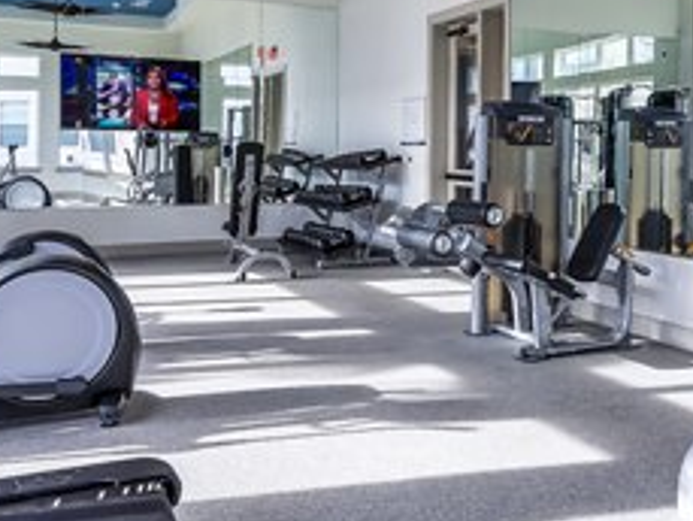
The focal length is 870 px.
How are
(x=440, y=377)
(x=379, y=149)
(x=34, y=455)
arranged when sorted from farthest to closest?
(x=379, y=149), (x=440, y=377), (x=34, y=455)

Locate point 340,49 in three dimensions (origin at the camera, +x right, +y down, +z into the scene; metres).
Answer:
(-0.04, -2.44, 9.92)

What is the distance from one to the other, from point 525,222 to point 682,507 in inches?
120

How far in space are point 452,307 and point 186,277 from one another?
102 inches

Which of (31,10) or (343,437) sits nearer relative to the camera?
(343,437)

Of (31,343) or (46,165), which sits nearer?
(31,343)

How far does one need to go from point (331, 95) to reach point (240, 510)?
7704 mm

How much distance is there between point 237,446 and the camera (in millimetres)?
3358

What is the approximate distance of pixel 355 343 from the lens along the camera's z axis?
499 centimetres

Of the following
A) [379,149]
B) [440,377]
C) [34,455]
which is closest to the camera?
[34,455]

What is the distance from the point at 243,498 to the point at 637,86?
147 inches

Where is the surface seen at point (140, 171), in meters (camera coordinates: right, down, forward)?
(-2.17, -1.01, 9.80)

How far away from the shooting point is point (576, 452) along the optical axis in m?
3.15

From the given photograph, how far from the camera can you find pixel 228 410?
3.82 m

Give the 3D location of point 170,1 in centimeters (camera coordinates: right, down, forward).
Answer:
(-185, -283, 954)

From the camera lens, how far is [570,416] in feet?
11.7

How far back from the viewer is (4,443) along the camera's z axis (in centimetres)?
348

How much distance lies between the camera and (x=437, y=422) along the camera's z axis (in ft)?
11.7

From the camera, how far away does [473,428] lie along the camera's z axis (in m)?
3.47

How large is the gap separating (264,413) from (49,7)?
6782mm

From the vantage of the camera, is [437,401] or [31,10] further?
[31,10]

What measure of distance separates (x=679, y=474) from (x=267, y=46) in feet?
26.6

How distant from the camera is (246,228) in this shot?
8125 mm
